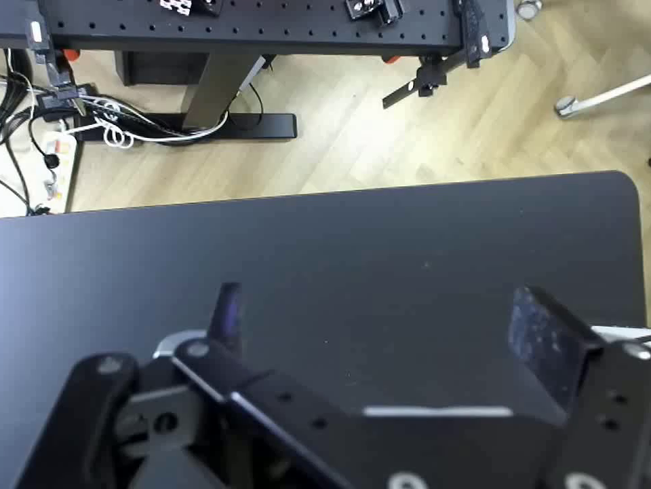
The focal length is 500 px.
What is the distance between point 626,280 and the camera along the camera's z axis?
89.7 centimetres

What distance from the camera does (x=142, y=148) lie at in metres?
1.358

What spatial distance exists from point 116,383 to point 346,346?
63.0 centimetres

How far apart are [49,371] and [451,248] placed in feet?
1.900

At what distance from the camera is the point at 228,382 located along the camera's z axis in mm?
99

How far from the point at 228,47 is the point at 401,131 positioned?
44.57 inches

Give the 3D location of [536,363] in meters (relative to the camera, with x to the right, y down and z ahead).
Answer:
(0.061, 0.035, 0.149)

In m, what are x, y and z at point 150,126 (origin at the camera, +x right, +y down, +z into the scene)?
(-0.475, -0.319, 1.316)

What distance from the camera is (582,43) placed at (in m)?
1.922

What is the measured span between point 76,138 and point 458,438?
139.9 cm

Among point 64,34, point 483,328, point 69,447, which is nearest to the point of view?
point 69,447

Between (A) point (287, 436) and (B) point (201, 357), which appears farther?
(B) point (201, 357)

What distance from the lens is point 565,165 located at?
188.8 cm

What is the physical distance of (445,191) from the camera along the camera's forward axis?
0.773m

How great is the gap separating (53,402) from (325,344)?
35.5 cm

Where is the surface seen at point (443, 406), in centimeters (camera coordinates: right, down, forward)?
(17.7, 24.5, 76.9)

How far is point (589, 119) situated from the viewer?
1.930 meters

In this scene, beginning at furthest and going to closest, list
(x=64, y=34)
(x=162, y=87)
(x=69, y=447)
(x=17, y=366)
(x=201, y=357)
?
(x=162, y=87)
(x=17, y=366)
(x=64, y=34)
(x=201, y=357)
(x=69, y=447)

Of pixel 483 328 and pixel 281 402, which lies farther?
pixel 483 328

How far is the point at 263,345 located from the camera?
0.671m

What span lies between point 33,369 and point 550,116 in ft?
6.051

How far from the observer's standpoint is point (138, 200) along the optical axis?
1.353 m
